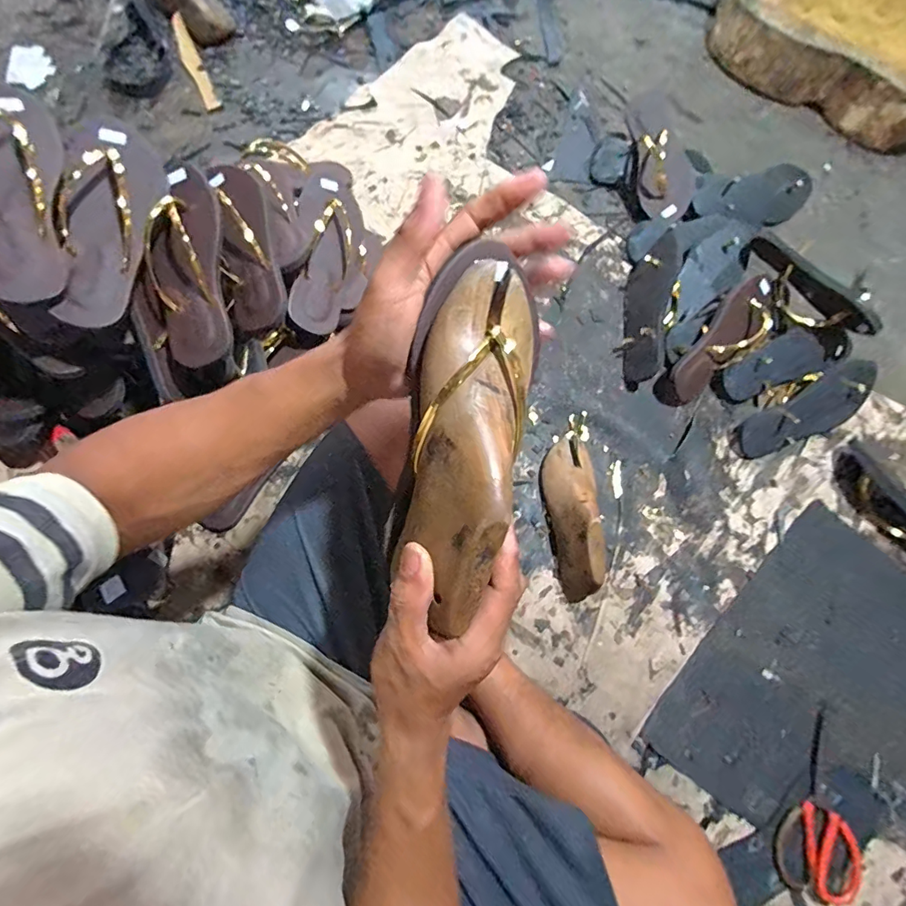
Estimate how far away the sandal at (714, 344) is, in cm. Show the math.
Edge pixels: (769, 285), (656, 398)
Physical span ≈ 25.5 cm
Span in the image = √((769 - 656)² + (398 - 285)²) = 160 px
Focal length ≈ 460 px
Distance = focal length · physical span / span in the image = 460 · 25.5 / 160 = 73.3 cm
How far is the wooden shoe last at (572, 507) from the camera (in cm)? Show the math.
Edge pixels: (559, 440), (589, 596)
Physical span ≈ 22.8 cm
Span in the image = √((589 - 559)² + (596 - 440)²) = 159 px
Distance = focal length · physical span / span in the image = 460 · 22.8 / 159 = 66.0 cm
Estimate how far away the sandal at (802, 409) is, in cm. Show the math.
Edge pixels: (738, 454), (877, 372)
Physical span ≈ 25.7 cm
Span in the image = √((877 - 738)² + (454 - 372)²) = 161 px
Distance = focal length · physical span / span in the image = 460 · 25.7 / 161 = 73.4 cm
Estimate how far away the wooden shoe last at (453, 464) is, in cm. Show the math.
Edge pixels: (494, 241), (436, 638)
Physical span ≈ 24.8 cm
Span in the image = √((494 - 436)² + (638 - 241)²) = 401 px
Distance = focal length · physical span / span in the image = 460 · 24.8 / 401 = 28.4 cm
